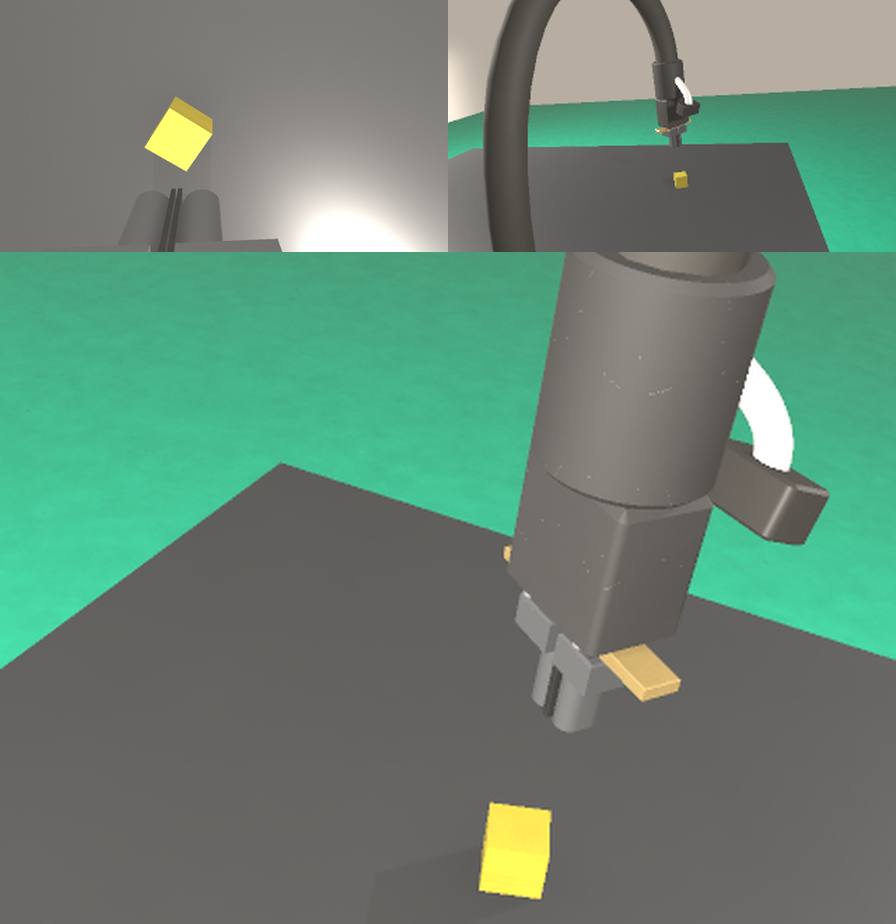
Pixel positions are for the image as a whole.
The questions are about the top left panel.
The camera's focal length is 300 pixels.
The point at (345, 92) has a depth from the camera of 0.193 m.
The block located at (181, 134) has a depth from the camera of 0.169 m.
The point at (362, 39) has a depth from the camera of 0.183 m.
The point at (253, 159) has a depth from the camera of 0.206 m.
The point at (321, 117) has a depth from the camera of 0.198 m.
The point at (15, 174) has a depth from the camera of 0.204 m.
